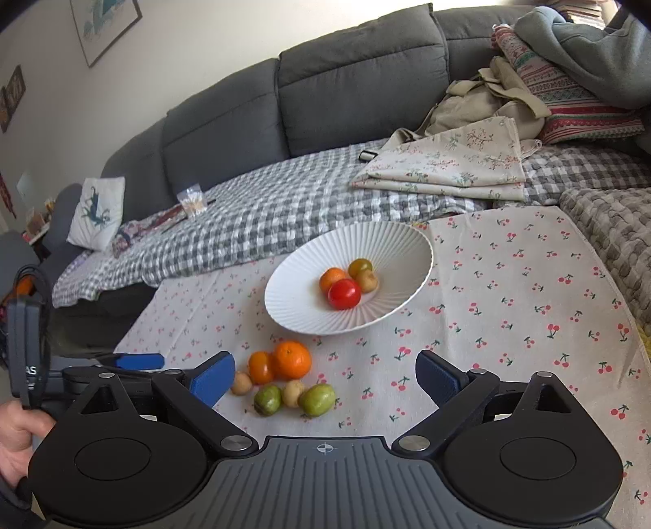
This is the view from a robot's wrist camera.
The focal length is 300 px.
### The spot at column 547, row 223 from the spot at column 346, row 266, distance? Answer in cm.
Around 29.3 cm.

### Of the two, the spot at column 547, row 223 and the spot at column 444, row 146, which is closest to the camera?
The spot at column 547, row 223.

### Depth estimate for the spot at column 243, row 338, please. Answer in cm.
Around 39.5 cm.

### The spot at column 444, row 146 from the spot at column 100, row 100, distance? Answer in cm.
Around 188.1 cm.

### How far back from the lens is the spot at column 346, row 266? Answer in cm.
Around 42.9 cm.

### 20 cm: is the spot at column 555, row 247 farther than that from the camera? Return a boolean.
True

